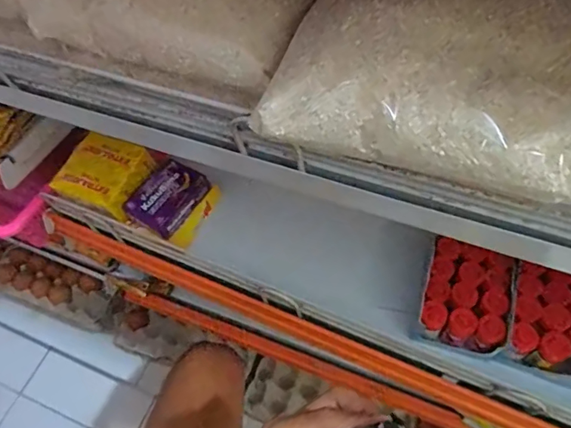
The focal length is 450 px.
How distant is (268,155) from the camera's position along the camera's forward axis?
0.293m

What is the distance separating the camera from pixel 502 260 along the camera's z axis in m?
0.445

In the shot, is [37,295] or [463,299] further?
[37,295]

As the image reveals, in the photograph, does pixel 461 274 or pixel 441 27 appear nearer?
pixel 441 27

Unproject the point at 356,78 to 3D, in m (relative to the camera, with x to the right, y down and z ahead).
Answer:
(0.032, -0.061, 0.204)

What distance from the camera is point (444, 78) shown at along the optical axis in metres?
0.196

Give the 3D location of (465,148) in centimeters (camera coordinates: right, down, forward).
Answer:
(7.7, -2.8, 19.3)

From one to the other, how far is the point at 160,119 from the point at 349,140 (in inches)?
6.08

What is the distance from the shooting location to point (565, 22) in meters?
0.226

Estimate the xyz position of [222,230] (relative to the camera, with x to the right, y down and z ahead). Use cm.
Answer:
(-8.0, 2.1, 58.1)

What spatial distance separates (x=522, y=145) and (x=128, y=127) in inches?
10.10

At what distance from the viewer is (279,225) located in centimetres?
58.2

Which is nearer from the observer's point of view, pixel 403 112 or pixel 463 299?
pixel 403 112

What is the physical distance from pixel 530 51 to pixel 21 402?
47.45 inches

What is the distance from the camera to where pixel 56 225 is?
605mm

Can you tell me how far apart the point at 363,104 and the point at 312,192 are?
1.188 feet

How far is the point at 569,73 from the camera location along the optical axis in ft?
0.704

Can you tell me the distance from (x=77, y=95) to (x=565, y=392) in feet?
1.625

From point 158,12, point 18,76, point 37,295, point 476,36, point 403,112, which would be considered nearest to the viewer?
point 403,112

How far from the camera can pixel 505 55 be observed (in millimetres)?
218

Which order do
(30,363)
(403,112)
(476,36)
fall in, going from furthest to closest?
(30,363)
(476,36)
(403,112)

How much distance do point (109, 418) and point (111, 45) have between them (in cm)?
98.9

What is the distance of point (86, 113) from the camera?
33.5 centimetres
